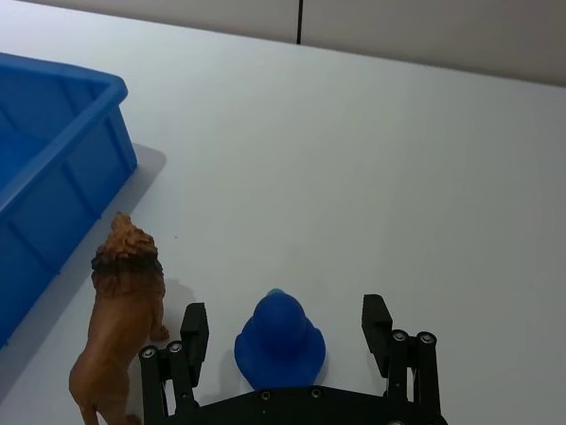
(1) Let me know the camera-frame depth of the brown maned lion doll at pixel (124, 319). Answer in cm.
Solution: It's about 16.7 cm away.
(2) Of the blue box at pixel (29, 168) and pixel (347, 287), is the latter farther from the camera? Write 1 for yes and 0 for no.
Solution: 1
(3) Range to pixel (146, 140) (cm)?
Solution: Estimated at 32.1 cm.
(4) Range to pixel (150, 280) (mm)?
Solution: I'd say 176 mm.
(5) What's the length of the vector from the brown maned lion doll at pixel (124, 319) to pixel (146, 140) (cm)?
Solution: I get 19.6 cm.
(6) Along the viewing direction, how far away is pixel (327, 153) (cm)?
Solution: Pixel (327, 153) sits about 31.4 cm away.
